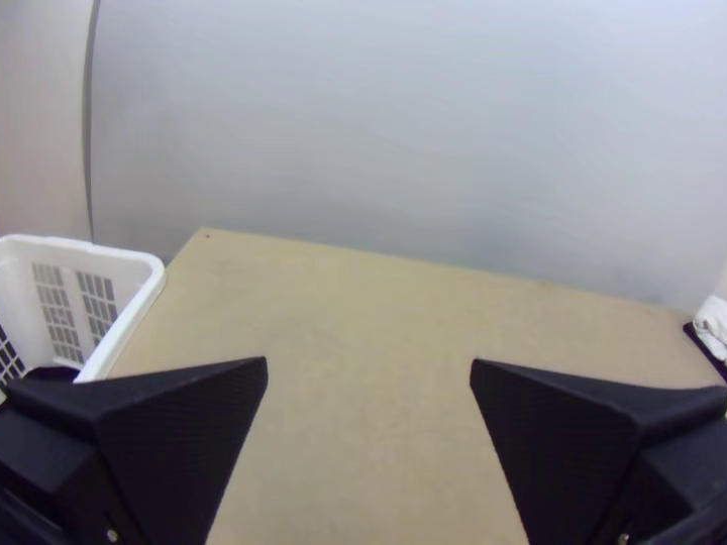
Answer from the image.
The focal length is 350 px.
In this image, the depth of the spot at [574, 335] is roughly 45.0cm.
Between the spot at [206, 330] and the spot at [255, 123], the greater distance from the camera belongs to the spot at [255, 123].
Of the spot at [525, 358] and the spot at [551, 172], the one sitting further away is the spot at [551, 172].
